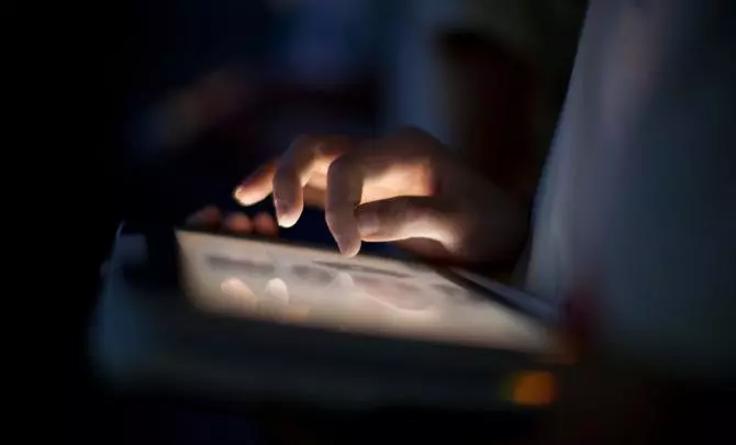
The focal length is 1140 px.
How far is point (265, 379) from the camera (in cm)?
47.7
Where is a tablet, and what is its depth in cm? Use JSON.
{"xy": [308, 326], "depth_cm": 50.1}
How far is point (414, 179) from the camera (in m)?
0.87
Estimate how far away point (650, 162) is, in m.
0.60
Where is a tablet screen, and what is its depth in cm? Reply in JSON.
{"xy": [344, 293], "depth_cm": 62.0}
